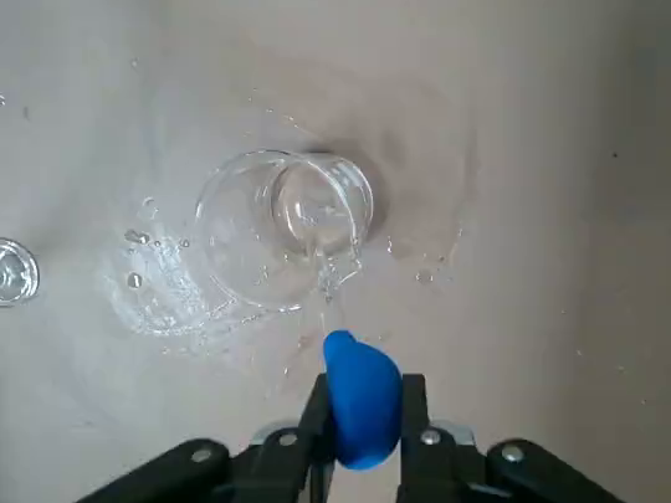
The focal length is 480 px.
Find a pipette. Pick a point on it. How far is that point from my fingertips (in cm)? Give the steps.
Where the fingertips would meet: at (372, 396), depth ≈ 15.6 cm
Pipette: at (362, 400), depth ≈ 13.1 cm
Forward = object depth - fingertip depth = 13.1 - 15.6 = -2.5 cm
Right of the fingertips ≈ -0.2 cm
Down from the fingertips ≈ -0.8 cm
Distance = sqrt(forward^2 + right^2 + down^2) = sqrt((-2.5)^2 + (-0.2)^2 + (-0.8)^2) = 2.6 cm
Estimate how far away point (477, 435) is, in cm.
41.3
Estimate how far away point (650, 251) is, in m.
0.38
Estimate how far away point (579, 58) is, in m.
0.36
